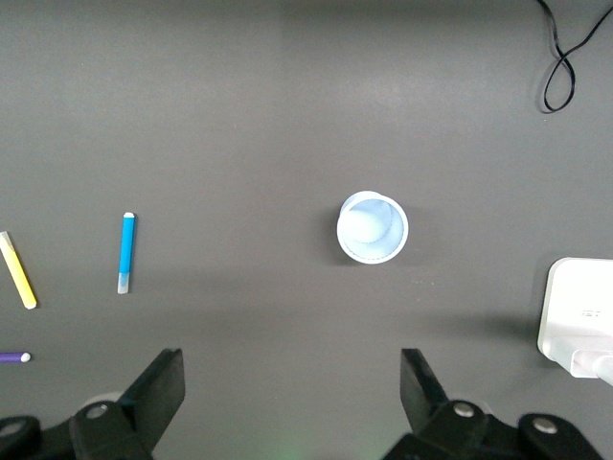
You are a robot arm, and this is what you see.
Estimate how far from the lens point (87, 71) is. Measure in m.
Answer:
0.541
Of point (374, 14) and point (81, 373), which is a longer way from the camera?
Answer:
point (81, 373)
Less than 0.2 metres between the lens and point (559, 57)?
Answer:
no
